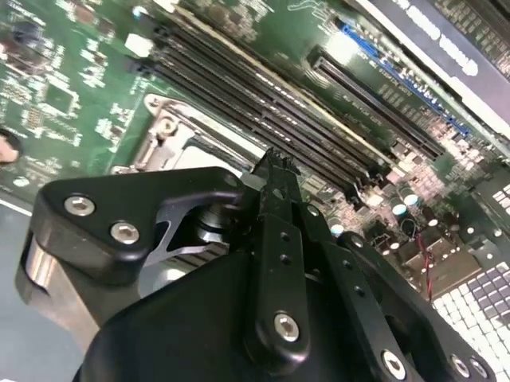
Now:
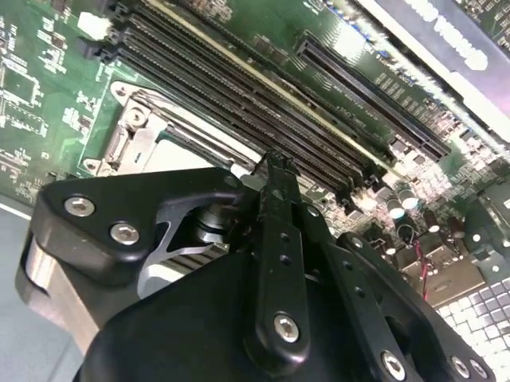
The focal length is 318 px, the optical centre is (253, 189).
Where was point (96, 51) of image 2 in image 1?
[139, 67]
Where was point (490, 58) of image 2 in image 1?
[480, 66]
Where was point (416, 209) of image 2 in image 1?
[416, 206]
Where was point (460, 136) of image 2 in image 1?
[452, 138]
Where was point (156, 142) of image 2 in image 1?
[183, 149]
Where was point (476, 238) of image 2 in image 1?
[470, 230]
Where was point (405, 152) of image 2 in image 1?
[405, 153]
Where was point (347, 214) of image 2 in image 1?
[356, 210]
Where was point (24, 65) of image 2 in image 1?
[66, 81]
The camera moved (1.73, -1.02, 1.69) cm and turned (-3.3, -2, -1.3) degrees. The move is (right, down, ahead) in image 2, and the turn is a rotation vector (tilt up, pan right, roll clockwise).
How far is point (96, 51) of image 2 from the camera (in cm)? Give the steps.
Match in image 1: (139, 67)
Lens distortion: small
Corrected for the turn = (139, 67) rotated by (3.3, 2, 1.3) degrees = (152, 45)
Shift in x = 152 − 96 = 56 px
Pixels from centre = 152 − 253 = -101 px
Depth = (focal length × move right − pixels from centre × move ahead) / shift = (318 × 1.73 − (-101) × 1.69) / 56 = (550.14 − (-170.69)) / 56 = 720.83 / 56 = 12.9 cm
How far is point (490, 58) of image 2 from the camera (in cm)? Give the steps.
Match in image 1: (480, 66)
Lens distortion: small
Corrected for the turn = (480, 66) rotated by (3.3, 2, 1.3) degrees = (506, 46)
Shift in x = 506 − 490 = 16 px
Pixels from centre = 506 − 253 = 253 px
Depth = (focal length × move right − pixels from centre × move ahead) / shift = (318 × 1.73 − 253 × 1.69) / 16 = (550.14 − 427.57) / 16 = 122.57 / 16 = 7.7 cm
